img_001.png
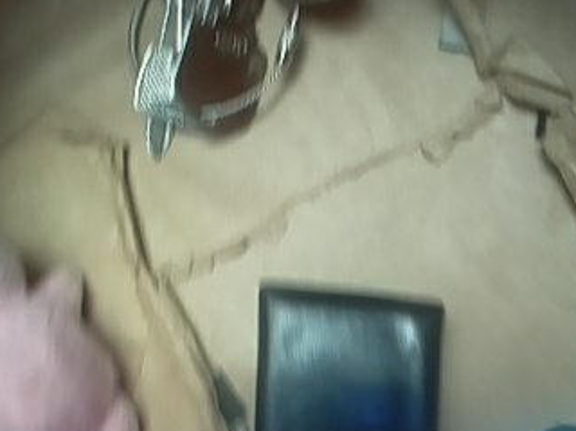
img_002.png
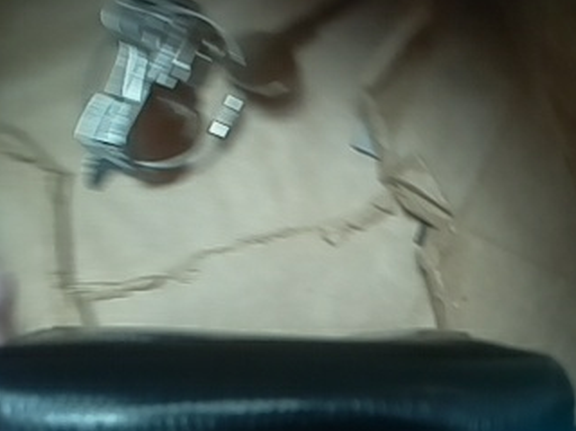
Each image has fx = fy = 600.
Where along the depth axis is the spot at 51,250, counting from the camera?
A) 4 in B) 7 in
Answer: B
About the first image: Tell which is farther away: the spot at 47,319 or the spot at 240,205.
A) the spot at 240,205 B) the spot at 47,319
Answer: A
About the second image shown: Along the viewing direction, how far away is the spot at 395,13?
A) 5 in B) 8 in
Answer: B
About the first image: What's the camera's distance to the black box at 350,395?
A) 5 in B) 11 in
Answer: A
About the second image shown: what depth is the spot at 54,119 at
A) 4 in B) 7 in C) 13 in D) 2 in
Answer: B
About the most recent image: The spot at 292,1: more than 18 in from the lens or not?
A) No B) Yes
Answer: A
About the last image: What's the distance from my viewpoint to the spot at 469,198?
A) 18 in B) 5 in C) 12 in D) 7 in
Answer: D
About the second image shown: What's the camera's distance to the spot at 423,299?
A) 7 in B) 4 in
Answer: A
